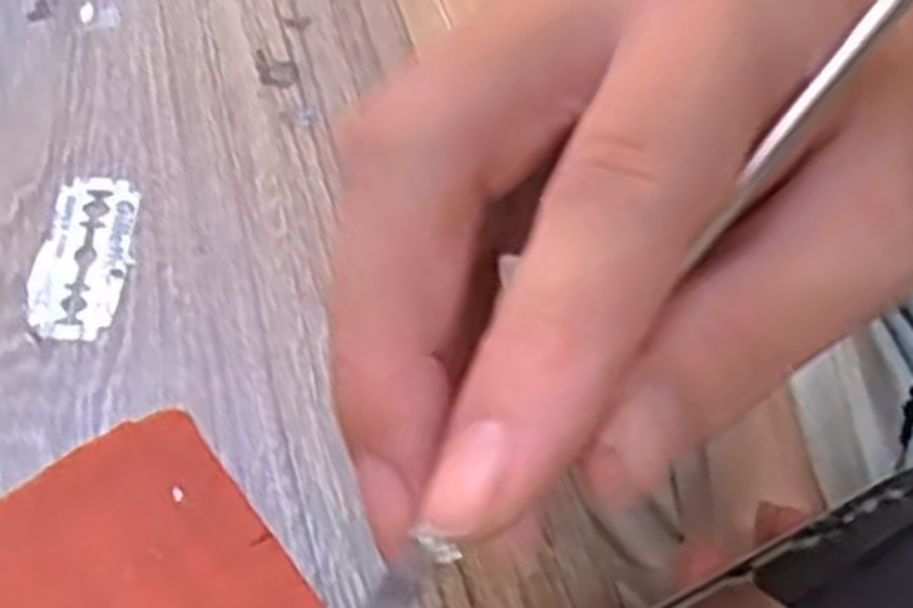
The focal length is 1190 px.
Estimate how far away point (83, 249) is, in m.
0.263
